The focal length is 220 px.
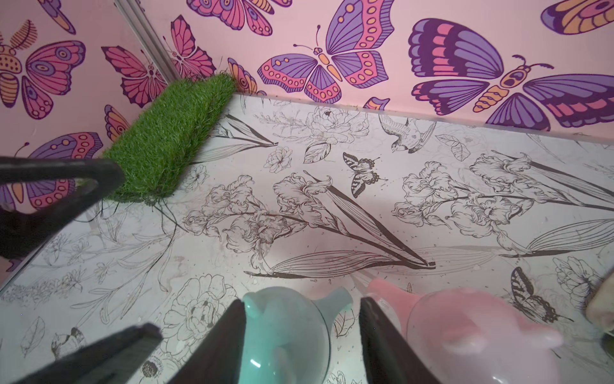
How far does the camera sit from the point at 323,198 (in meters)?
0.377

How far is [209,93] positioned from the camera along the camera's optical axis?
19.69 inches

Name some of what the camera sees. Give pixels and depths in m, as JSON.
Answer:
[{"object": "pink baby bottle", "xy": [465, 319], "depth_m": 0.118}]

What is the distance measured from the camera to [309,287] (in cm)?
30.7

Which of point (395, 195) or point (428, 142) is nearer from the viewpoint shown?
point (395, 195)

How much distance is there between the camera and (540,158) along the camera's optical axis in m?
0.362

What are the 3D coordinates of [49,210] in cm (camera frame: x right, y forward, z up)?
(-14.4, 12.3, -1.2)

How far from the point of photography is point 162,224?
394 mm

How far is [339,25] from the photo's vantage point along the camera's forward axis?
0.402m

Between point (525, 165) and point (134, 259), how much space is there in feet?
2.208

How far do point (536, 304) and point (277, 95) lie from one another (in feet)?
1.943

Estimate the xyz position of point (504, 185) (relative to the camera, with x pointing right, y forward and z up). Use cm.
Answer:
(32.6, 34.5, 0.4)

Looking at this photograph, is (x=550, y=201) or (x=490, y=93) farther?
(x=490, y=93)

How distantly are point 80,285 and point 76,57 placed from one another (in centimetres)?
43.3

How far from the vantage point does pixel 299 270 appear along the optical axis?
0.320 m

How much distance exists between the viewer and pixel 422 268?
0.983 feet

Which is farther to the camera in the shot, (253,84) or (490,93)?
(253,84)

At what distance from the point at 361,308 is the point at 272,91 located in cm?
56.5
